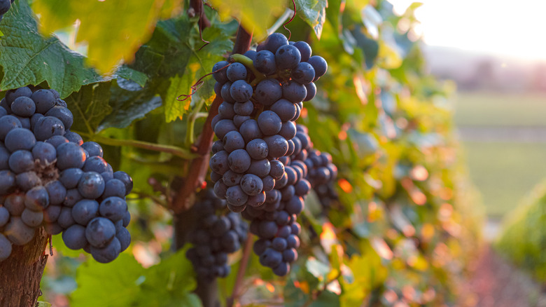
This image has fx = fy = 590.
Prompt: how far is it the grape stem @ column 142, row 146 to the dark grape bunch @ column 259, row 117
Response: 13.1 centimetres

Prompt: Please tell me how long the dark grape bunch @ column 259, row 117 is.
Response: 11.0 centimetres

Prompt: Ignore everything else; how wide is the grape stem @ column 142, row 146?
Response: 0.4 centimetres

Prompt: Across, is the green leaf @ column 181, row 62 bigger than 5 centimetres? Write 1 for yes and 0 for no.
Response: 1

